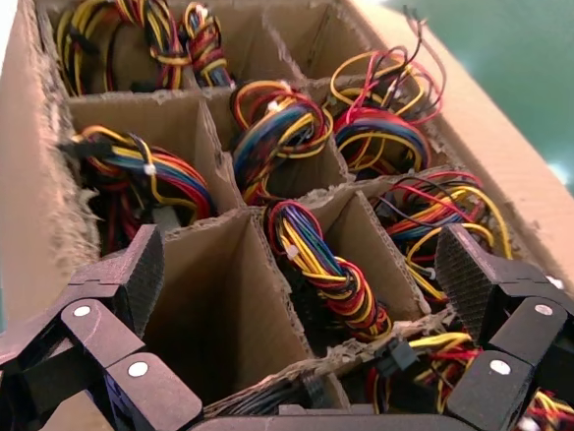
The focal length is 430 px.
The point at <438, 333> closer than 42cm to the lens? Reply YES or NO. YES
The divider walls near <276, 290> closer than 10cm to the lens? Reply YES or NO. NO
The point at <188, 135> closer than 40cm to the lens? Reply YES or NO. YES
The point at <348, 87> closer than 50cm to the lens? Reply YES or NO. YES
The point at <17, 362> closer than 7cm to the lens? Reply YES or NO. NO
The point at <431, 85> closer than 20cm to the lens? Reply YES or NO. NO
